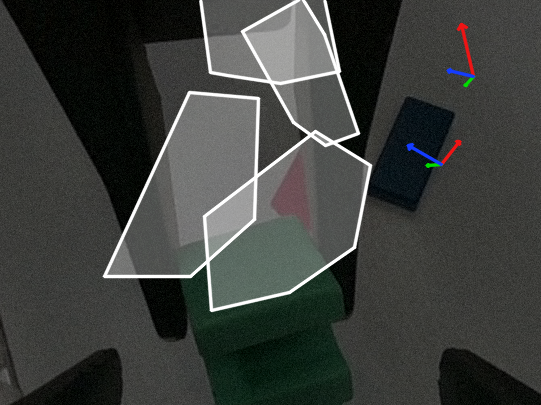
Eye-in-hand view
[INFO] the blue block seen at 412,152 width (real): 2.9 cm.
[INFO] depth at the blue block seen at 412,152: 34.9 cm.
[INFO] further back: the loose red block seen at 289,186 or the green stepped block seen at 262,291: The loose red block.
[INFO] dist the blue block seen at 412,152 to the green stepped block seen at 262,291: 23.8 cm.
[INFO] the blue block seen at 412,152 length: 6.1 cm.
